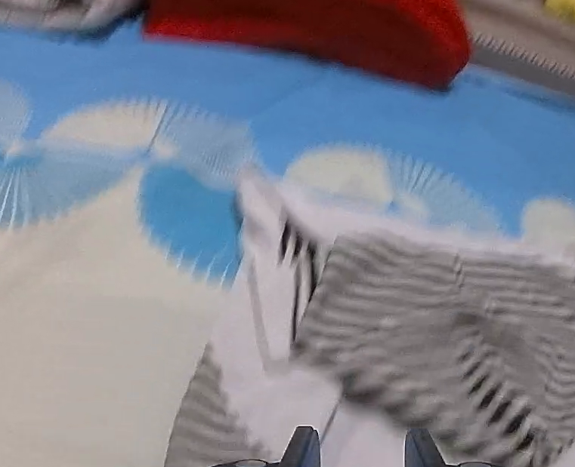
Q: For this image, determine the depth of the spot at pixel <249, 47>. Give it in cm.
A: That's 93.9 cm.
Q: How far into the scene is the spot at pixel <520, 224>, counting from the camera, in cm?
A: Depth: 64.4 cm.
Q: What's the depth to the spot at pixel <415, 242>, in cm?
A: The camera is 56.2 cm from the spot at pixel <415, 242>.
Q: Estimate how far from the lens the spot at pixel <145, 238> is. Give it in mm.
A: Its depth is about 495 mm.
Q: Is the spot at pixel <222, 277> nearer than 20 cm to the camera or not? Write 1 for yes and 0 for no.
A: 0
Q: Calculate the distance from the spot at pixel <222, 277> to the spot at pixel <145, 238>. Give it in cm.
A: They're about 8.2 cm apart.
